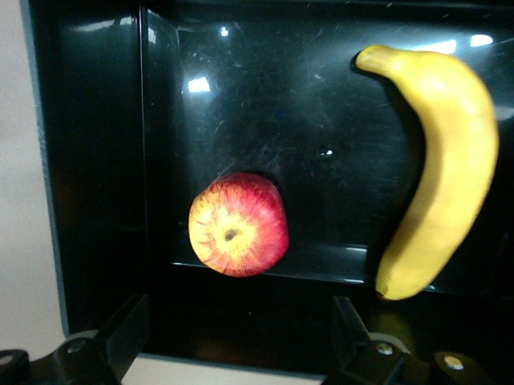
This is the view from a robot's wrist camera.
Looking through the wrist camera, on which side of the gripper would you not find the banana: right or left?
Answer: left
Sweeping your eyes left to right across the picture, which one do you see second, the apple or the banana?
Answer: the banana
